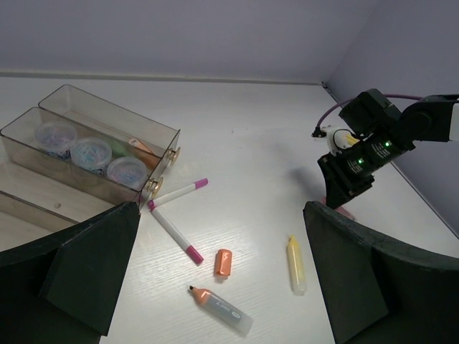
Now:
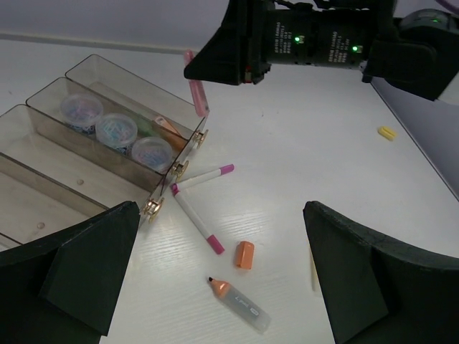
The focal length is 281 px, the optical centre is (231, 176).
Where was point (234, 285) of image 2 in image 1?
[214, 292]
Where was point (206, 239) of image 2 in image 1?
[185, 250]
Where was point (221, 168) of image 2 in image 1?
[195, 183]
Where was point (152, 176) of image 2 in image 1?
[128, 194]
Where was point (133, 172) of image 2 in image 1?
[109, 191]
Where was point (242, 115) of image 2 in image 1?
[212, 133]
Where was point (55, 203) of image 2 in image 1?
[33, 228]
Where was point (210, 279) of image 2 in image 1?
[191, 287]
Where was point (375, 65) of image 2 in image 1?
moved
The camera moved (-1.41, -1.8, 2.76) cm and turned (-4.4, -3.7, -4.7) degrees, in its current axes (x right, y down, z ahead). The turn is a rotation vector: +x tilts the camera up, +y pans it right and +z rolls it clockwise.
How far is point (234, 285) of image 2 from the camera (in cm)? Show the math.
Match in image 1: (214, 292)
Lens distortion: small
Corrected for the turn = (214, 292) rotated by (4.4, 3.7, 4.7) degrees = (224, 266)
Disparity in y = 266 − 285 = -19 px
Pixels from centre = 266 − 176 = 90 px
Depth = (focal length × move down − pixels from centre × move ahead) / disparity = (281 × (-1.8) − 90 × 2.76) / (-19) = (-505.8 − 248.4) / (-19) = -754.2 / (-19) = 39.7 cm
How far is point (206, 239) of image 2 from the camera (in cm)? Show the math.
Match in image 1: (185, 250)
Lens distortion: small
Corrected for the turn = (185, 250) rotated by (4.4, 3.7, 4.7) degrees = (199, 224)
Disparity in y = 224 − 239 = -15 px
Pixels from centre = 224 − 176 = 48 px
Depth = (focal length × move down − pixels from centre × move ahead) / disparity = (281 × (-1.8) − 48 × 2.76) / (-15) = (-505.8 − 132.48) / (-15) = -638.28 / (-15) = 42.6 cm
